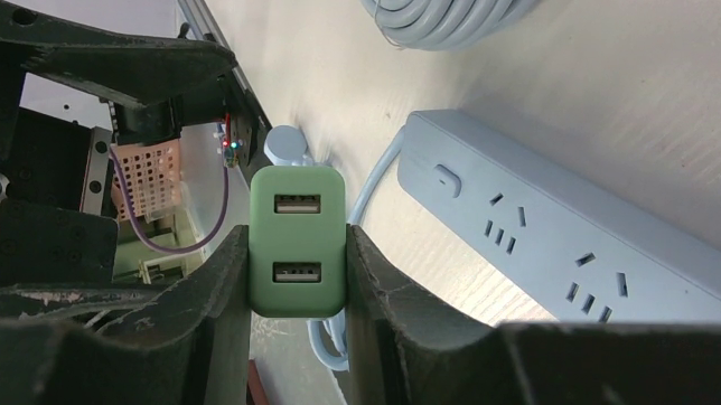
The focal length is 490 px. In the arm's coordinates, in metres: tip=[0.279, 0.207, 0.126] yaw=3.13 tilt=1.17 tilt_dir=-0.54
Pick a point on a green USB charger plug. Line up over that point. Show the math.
Green USB charger plug: pixel (297, 192)
Spot straight below the gripper: (515, 180)
Gap right in the image ≈ 0.014 m (measured in the arm's xy plane; from this camera angle, the point appears left of the landing spot)
Gap up in the image ≈ 0.020 m (measured in the arm's xy plane; from this camera angle, the point appears below the landing spot)
Image right, in the arm's axes = (cos(yaw), sin(yaw)) = (cos(3.13), sin(3.13)) = (-1.000, 0.012)
Image up, in the arm's axes = (-sin(yaw), cos(yaw)) = (-0.012, -1.000)
Move = gap right · image right + gap up · image up = 0.014 · (-1.000, 0.012) + 0.020 · (-0.012, -1.000) = (-0.014, -0.020) m
Goal = tip + move = (0.279, 0.207) + (-0.014, -0.020) = (0.265, 0.187) m
Distance to move = √((-0.014)² + (-0.020)²) = 0.024 m
Already lined up (within 0.02 m)? 0.024 ≥ 0.02, so no
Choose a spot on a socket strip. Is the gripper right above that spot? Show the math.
Socket strip: pixel (600, 261)
Spot straight below the gripper: (515, 180)
Gap right in the image ≈ 0.040 m
Gap up in the image ≈ -0.015 m
Image right, in the arm's axes = (cos(yaw), sin(yaw)) = (cos(3.13), sin(3.13)) = (-1.000, 0.012)
Image up, in the arm's axes = (-sin(yaw), cos(yaw)) = (-0.012, -1.000)
Move = gap right · image right + gap up · image up = 0.040 · (-1.000, 0.012) + (-0.015) · (-0.012, -1.000) = (-0.040, 0.015) m
Goal = tip + move = (0.279, 0.207) + (-0.040, 0.015) = (0.239, 0.222) m
Distance to move = √((-0.040)² + 0.015²) = 0.043 m
Lined up (within 0.02 m)? 0.043 ≥ 0.02, so no
